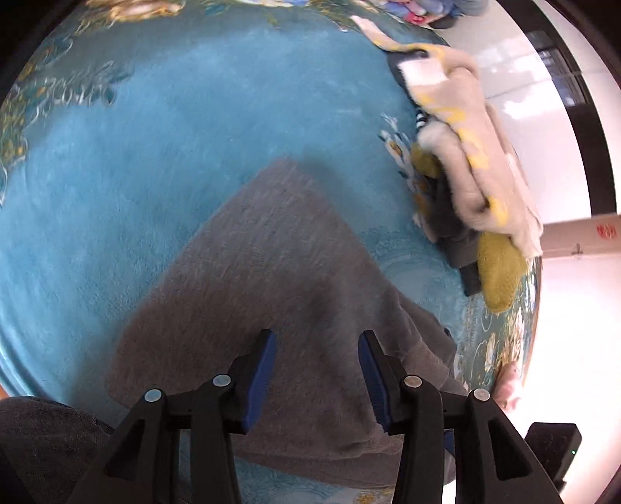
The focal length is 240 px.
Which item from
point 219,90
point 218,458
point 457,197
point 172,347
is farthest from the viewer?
point 457,197

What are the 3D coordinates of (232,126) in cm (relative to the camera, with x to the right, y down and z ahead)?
(-6.4, -11.6, 15.7)

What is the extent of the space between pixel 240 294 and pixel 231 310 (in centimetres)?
1.1

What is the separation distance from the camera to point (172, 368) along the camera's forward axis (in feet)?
0.371

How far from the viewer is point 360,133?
22.9cm

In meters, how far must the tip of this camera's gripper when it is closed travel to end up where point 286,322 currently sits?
0.020

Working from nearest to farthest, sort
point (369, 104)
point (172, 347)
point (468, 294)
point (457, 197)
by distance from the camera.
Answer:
point (172, 347)
point (457, 197)
point (369, 104)
point (468, 294)

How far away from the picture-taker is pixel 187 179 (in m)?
0.139

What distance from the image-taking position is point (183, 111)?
0.443 ft

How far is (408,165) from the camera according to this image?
0.886ft

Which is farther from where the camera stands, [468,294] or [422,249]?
[468,294]

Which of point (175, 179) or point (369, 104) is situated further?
point (369, 104)

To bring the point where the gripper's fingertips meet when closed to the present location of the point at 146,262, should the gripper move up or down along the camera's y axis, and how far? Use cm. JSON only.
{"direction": "up", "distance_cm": 4.0}

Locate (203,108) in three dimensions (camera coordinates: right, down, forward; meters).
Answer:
(-0.089, -0.131, 0.144)

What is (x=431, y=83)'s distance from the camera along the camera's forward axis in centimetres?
24.5

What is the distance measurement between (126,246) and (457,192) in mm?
278

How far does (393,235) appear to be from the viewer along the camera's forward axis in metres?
0.239

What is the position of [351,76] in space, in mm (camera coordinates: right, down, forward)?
(51, -260, 235)

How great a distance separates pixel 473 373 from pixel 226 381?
0.460m

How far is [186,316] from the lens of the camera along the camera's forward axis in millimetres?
122

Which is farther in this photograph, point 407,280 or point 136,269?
point 407,280

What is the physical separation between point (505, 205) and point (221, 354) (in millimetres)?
283

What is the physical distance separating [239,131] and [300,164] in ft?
0.193

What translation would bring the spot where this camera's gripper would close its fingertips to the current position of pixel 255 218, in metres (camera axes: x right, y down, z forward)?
(-0.035, -0.066, 0.008)

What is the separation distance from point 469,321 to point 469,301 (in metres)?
0.035

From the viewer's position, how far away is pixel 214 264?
0.426 ft

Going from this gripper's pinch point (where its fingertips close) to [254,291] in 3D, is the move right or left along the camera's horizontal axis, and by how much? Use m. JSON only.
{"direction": "left", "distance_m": 0.034}
